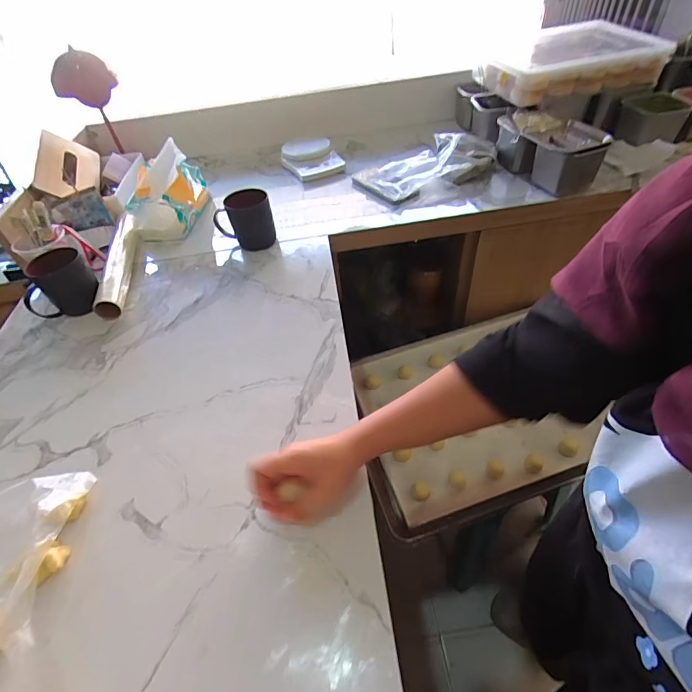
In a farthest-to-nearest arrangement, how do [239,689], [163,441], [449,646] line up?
[449,646] → [163,441] → [239,689]

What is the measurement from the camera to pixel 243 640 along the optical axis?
13.82 inches

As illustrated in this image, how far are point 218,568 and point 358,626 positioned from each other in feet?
0.495

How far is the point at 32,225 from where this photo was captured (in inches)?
28.30

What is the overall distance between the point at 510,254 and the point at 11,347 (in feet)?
3.110

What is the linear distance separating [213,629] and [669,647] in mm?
351

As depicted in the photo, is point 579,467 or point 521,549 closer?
point 579,467

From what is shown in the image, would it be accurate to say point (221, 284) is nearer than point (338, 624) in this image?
No

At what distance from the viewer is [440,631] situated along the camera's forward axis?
96.4cm

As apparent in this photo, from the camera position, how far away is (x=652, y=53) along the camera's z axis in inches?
30.10

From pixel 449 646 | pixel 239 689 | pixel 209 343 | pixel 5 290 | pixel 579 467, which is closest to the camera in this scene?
pixel 239 689

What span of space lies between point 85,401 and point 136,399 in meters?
0.080

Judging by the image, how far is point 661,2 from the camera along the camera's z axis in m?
1.248

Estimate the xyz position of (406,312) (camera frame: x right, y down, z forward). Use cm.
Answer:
(16.6, -9.1, 106.4)

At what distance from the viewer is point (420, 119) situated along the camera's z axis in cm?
104.8

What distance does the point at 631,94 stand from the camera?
31.77 inches

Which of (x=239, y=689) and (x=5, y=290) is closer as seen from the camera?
(x=239, y=689)

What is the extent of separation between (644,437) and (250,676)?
0.362 m

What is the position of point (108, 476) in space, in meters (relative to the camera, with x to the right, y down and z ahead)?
(-0.289, 0.159, 0.475)

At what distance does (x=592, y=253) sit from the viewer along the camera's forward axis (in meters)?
0.257

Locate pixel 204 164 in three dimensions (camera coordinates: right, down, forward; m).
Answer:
(-0.390, -0.500, 1.090)

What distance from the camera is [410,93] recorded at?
3.230 feet

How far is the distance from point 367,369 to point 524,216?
465 mm
